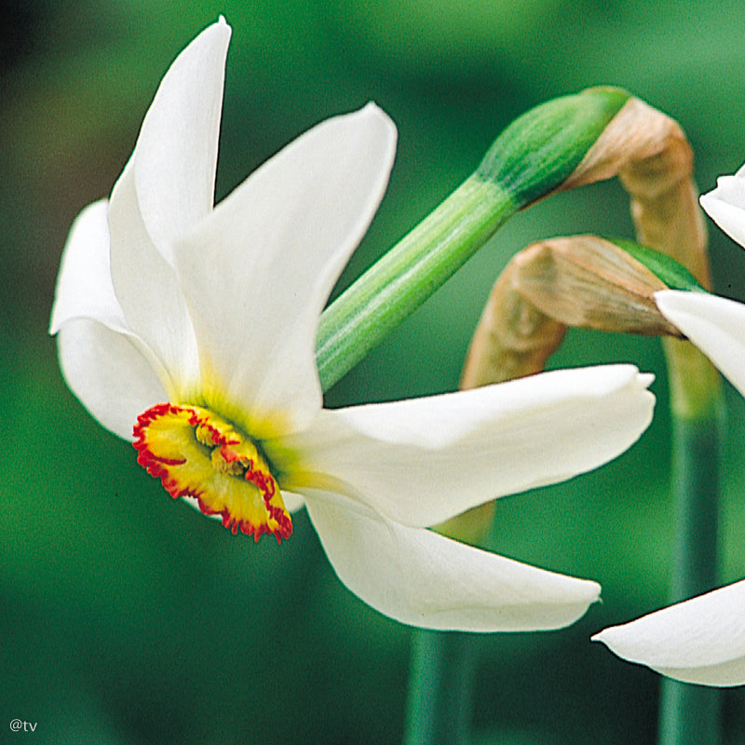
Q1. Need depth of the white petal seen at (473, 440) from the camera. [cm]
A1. 12.2 cm

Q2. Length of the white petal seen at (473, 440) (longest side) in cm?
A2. 2.8 cm

